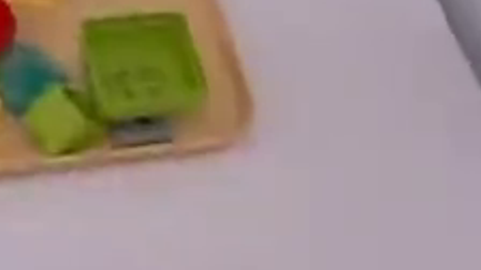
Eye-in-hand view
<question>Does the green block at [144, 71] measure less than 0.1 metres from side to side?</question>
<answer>yes</answer>
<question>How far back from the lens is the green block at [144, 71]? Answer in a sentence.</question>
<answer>That's 0.485 metres.</answer>
